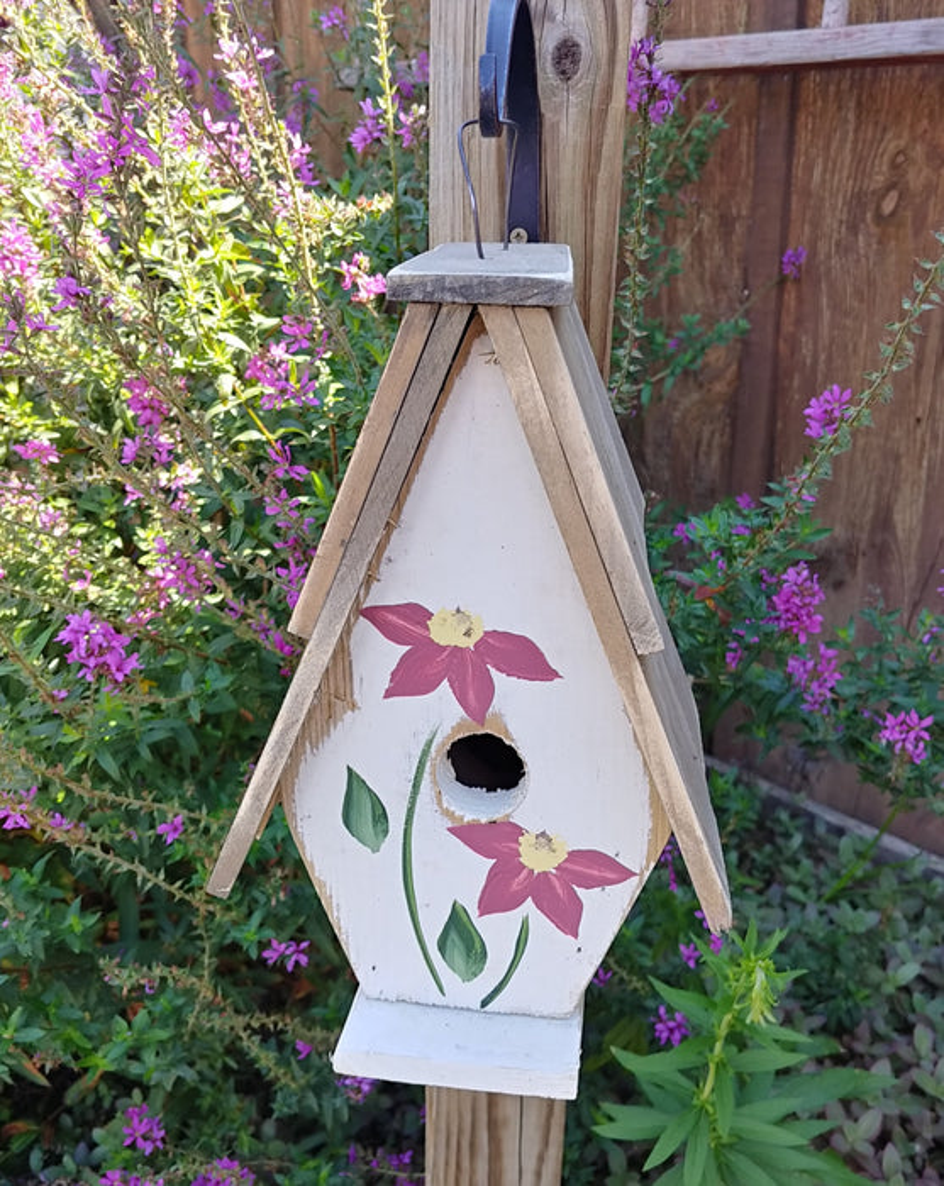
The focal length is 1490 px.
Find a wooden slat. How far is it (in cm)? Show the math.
Pixel: (627, 668)
Edges: (490, 307), (729, 922)
Size in the image = sqrt((729 - 490)^2 + (922 - 307)^2) = 660 px
Real size ≈ 26.8 cm
Depth = focal length * real size / size in the image = 1490 * 26.8 / 660 = 60.5 cm
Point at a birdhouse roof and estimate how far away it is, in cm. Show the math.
Pixel: (568, 488)
Edges: (451, 244), (710, 925)
Size in the image = sqrt((710 - 451)^2 + (925 - 244)^2) = 729 px
Real size ≈ 28.7 cm
Depth = focal length * real size / size in the image = 1490 * 28.7 / 729 = 58.7 cm
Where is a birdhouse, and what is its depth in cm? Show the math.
Pixel: (487, 692)
Edges: (473, 1085), (494, 251)
Size in the image = sqrt((494 - 473)^2 + (1085 - 251)^2) = 834 px
Real size ≈ 36.0 cm
Depth = focal length * real size / size in the image = 1490 * 36.0 / 834 = 64.3 cm
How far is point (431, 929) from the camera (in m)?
0.706
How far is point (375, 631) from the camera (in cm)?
63.7
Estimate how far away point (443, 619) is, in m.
0.630
